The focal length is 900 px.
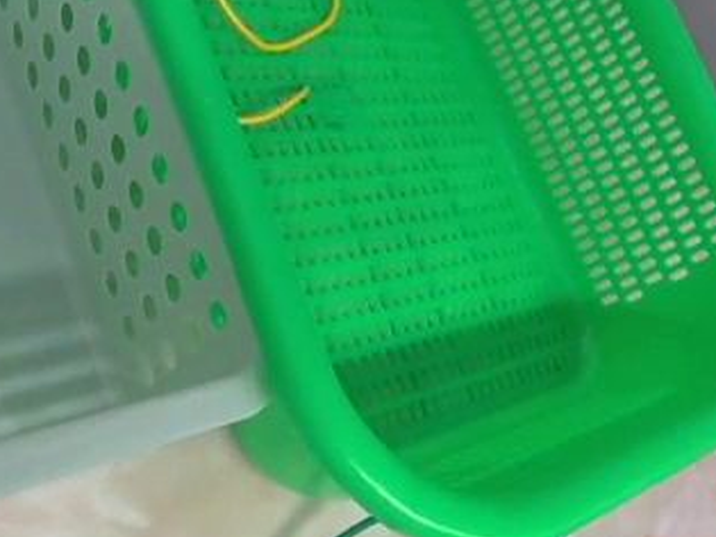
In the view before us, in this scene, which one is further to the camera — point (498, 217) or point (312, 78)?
point (498, 217)

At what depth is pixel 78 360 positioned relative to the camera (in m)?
0.286

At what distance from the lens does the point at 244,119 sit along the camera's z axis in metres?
0.351

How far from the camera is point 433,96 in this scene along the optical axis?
43.2 centimetres

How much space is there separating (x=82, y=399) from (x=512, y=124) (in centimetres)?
25.7

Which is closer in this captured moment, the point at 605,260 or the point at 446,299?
the point at 446,299

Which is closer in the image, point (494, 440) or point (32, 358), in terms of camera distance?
point (32, 358)

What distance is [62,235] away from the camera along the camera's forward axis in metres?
0.299

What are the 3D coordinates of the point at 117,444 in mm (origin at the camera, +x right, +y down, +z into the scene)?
(-52, 39, 199)

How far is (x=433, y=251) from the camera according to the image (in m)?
0.389

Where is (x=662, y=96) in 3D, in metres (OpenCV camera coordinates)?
(0.138, -0.078, 0.399)

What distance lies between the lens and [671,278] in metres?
0.398

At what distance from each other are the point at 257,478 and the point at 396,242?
0.123 metres

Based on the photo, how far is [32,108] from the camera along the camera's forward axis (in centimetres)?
30.2

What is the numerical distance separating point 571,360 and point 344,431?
0.735 ft

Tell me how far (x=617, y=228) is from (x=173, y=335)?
237 millimetres

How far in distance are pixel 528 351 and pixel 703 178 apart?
0.110 meters

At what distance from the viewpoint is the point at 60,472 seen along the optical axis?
0.191 m

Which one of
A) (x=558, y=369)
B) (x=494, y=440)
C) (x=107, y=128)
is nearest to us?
(x=107, y=128)

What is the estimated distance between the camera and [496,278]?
1.320 feet

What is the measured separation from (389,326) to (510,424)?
0.066m

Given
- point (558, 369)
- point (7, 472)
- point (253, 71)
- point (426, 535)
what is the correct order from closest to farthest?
point (7, 472) < point (426, 535) < point (253, 71) < point (558, 369)

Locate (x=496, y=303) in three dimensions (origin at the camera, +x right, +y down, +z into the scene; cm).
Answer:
(6.2, 1.6, 39.6)
